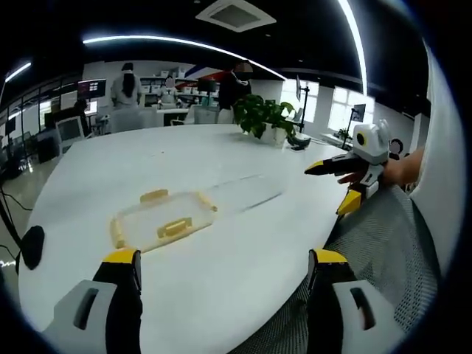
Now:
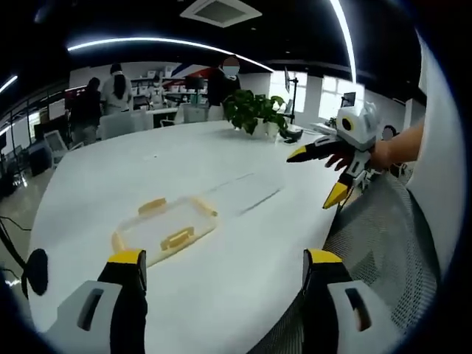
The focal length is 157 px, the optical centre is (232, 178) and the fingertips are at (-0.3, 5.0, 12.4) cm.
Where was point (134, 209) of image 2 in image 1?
[136, 197]
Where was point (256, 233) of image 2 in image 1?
[255, 231]
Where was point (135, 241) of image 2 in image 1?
[133, 227]
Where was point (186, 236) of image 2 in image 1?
[183, 226]
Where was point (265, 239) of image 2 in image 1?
[264, 237]
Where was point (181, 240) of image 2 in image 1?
[178, 230]
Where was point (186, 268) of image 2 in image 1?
[181, 258]
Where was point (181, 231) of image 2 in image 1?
[179, 220]
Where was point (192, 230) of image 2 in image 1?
[189, 221]
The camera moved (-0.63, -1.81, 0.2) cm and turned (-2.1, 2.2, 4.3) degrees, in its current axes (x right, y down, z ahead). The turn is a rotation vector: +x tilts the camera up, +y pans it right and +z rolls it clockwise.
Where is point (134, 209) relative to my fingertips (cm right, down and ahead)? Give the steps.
Same point in image 1: (136, 197)
Lens distortion: significant, but it mostly cancels in the depth
With the camera's turn undone = (136, 197) rotated by (2.1, -2.2, -4.3) degrees = (130, 199)
Parallax in y = 199 - 209 = -10 px
Pixels from centre = 199 - 178 = 21 px
Depth = (focal length * move down - pixels from centre * move ahead) / parallax = (157 * (-1.81) - 21 * 0.2) / (-10) = (-284.17 - 4.2) / (-10) = -288.37 / (-10) = 28.8 cm
Right of the camera: about -21.4 cm
Down from the camera: about 6.8 cm
Offset = (right, down, depth) - fingertips = (-21.4, 6.8, 28.8) - (-0.3, 5.0, 12.4) = (-21.1, 1.8, 16.4) cm
Would the fingertips close on that exact spot? no
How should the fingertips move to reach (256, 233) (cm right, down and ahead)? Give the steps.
Same point in image 1: (255, 231)
Lens distortion: too large to triangulate
Depth: about 27.0 cm
Right of the camera: about 4.2 cm
Down from the camera: about 9.9 cm
Offset = (right, down, depth) - fingertips = (4.2, 9.9, 27.0) - (-0.3, 5.0, 12.4) = (4.5, 4.9, 14.6) cm
Would the fingertips close on that exact spot? no
